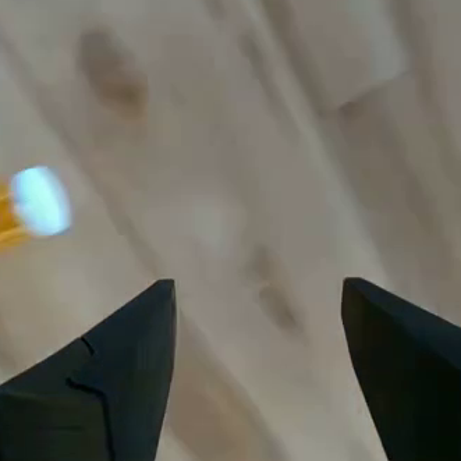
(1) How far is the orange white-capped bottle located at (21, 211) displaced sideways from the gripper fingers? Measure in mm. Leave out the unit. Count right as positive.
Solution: -90
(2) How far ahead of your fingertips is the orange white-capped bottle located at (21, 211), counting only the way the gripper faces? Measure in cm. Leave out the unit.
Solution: 6.9
